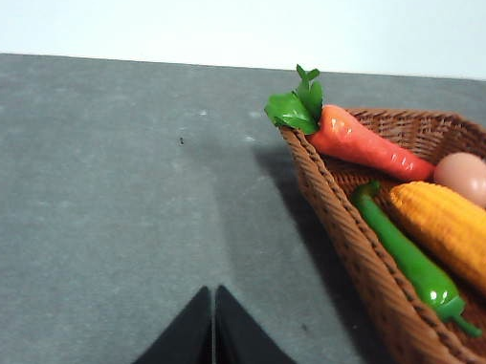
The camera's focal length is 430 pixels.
Operator: Numbering the items starting from the image's left edge, which gets number 1, the corn or the carrot?
Robot: The carrot.
Operator: After a horizontal flip of the picture, would the corn sit further to the left or right than the carrot?
Robot: Left.
Operator: Scanning this image left to right, as in English, would you reach the green chili pepper at 408,256 after or before the centre?
Robot: After.
Operator: If you push the wicker basket at 379,269 toward the centre of the photo, on which side of it are you, left or right?
Robot: Right.
Operator: To get the wicker basket at 379,269 more centred, should the arm rotate the camera a bit right?
Robot: Yes.
